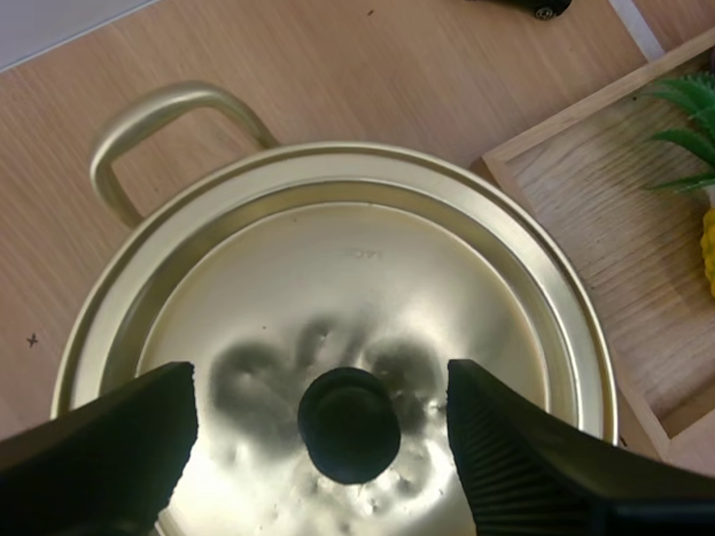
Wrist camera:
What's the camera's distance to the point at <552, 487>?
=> about 60 mm
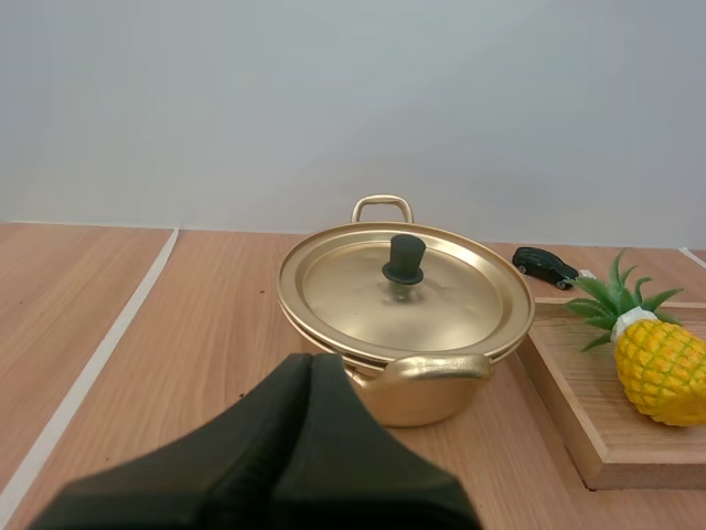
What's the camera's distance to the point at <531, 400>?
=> about 304 mm
